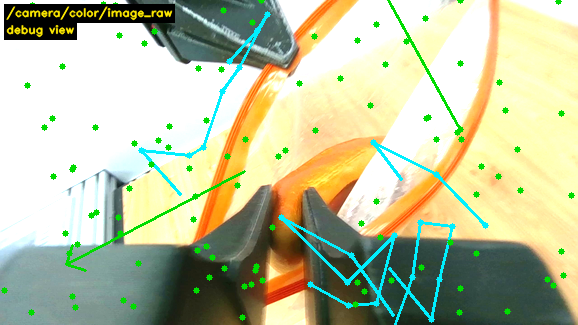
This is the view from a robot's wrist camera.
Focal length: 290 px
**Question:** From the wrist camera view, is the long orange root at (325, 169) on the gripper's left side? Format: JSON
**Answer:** {"answer": false}

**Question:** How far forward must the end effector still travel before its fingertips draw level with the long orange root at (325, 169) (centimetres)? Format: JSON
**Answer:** {"answer_cm": 0.8}

